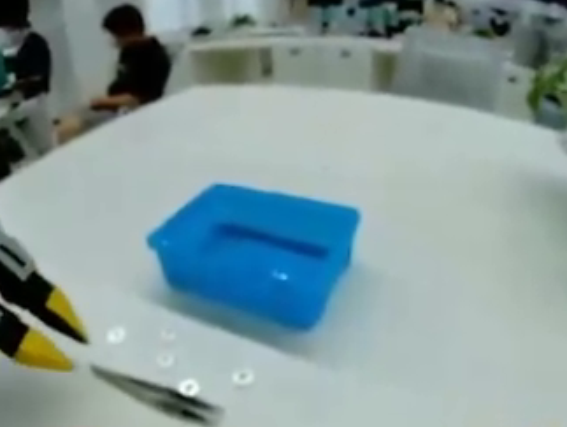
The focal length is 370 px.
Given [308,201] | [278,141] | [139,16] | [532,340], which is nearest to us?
[532,340]

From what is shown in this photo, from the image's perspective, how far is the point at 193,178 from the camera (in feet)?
1.82

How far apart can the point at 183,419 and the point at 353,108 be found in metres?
0.79

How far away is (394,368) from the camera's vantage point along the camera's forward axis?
0.26 m

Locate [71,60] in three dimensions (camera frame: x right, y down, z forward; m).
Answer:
(-2.329, -1.777, 3.415)

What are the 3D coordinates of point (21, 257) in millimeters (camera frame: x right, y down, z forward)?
(-198, 27, 230)

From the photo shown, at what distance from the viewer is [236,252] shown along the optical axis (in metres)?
0.39

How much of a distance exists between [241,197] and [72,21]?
4000mm

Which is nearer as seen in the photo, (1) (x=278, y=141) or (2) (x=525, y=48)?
(1) (x=278, y=141)

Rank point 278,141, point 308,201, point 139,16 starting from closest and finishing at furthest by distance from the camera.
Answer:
1. point 308,201
2. point 278,141
3. point 139,16

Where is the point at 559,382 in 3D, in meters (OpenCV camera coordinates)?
(0.229, 0.129, 0.219)

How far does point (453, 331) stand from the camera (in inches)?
11.05

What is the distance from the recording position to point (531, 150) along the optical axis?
656 mm

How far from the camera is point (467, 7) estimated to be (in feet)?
14.01

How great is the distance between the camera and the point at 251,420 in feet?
0.73

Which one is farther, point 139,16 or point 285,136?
point 139,16

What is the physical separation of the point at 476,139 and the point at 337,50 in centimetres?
194.1

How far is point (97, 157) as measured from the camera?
2.263 feet

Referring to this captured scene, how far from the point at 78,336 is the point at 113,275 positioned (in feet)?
0.45

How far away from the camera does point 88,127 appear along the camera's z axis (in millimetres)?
1883

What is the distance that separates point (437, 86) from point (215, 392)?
1.38m

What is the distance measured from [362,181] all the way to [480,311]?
0.27 m
